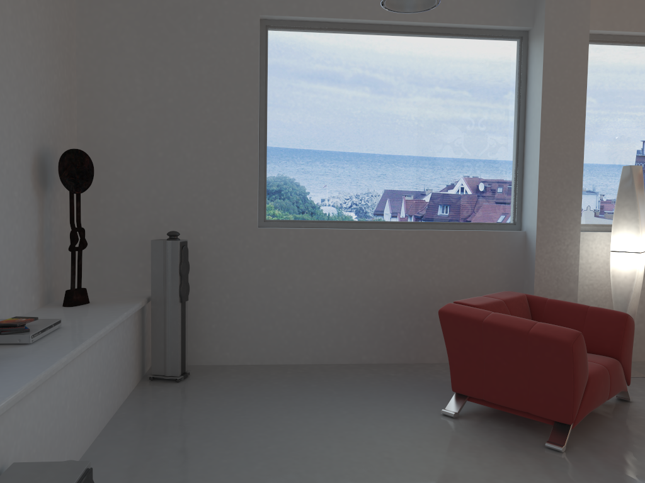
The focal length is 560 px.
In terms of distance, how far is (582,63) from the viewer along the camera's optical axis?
15.7 ft

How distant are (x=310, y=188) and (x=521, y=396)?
246 cm

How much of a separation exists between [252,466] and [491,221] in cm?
320

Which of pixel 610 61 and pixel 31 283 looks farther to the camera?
pixel 610 61

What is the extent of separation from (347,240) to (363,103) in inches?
48.4

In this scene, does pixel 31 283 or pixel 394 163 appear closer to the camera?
pixel 31 283

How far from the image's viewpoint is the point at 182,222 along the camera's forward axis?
4761 millimetres

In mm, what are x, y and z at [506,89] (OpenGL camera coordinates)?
(1664, 1379, -5062)

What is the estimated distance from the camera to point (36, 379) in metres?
2.36

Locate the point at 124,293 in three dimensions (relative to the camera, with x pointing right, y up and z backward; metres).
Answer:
(-1.64, -0.43, -4.62)

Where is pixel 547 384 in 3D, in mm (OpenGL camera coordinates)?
(1352, -863, -3364)

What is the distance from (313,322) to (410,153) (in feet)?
5.73

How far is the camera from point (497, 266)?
198 inches

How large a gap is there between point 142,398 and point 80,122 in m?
2.32

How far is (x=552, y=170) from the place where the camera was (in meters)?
4.81

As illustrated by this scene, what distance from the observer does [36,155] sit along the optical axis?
12.7 ft

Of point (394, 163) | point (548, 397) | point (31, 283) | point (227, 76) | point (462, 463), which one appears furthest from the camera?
point (394, 163)

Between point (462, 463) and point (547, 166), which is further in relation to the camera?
point (547, 166)

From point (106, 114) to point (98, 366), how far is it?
89.9 inches

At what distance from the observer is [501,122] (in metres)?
5.08

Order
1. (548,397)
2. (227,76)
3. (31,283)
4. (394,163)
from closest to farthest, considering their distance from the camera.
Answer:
(548,397)
(31,283)
(227,76)
(394,163)

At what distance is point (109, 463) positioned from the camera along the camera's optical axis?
2996 mm

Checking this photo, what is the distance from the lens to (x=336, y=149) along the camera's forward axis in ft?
16.3
